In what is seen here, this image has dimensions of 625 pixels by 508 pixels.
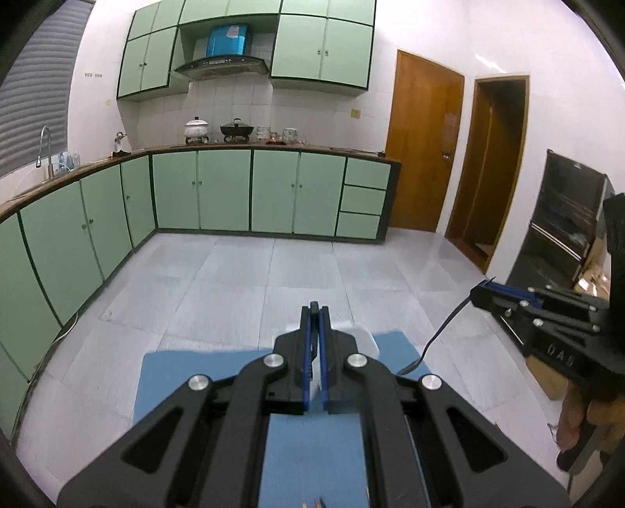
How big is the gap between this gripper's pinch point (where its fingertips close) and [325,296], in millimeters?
1336

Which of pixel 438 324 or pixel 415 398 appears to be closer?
pixel 415 398

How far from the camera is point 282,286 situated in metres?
1.49

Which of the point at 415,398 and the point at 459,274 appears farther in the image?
the point at 459,274

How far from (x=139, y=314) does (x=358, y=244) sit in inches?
72.17

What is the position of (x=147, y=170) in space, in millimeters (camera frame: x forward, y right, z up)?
(1614, -1438, 740)

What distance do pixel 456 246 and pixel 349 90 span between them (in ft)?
6.65

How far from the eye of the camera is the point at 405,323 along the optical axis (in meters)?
1.29

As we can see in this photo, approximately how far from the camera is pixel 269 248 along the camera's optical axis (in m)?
1.91

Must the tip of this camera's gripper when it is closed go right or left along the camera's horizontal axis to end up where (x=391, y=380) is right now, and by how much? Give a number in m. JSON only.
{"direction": "right", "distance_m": 0.024}

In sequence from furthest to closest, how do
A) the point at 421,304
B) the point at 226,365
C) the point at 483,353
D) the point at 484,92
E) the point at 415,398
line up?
the point at 484,92
the point at 421,304
the point at 483,353
the point at 226,365
the point at 415,398

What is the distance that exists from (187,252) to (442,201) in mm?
2800

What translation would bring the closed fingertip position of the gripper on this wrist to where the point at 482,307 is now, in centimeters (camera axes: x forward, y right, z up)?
(1.6, 12.7, -0.4)

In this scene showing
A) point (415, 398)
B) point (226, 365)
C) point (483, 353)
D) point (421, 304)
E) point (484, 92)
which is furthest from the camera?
point (484, 92)

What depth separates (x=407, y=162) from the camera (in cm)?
234.4

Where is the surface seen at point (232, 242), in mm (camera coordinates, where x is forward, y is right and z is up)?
(1925, -684, 114)

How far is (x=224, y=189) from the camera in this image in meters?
1.83

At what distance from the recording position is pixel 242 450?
3.9 cm

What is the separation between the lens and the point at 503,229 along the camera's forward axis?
66.83 inches

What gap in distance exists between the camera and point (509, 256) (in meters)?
1.62

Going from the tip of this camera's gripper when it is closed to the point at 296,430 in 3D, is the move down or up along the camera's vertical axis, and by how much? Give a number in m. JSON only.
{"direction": "down", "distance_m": 0.242}

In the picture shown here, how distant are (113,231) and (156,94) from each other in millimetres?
1463

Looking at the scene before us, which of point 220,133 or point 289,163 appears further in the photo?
point 220,133

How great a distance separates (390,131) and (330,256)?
148.6 cm

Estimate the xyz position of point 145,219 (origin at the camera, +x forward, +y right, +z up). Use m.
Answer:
(1.693, -1.469, 0.323)

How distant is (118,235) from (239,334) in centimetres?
120.1

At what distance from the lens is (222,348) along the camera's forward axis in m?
1.01
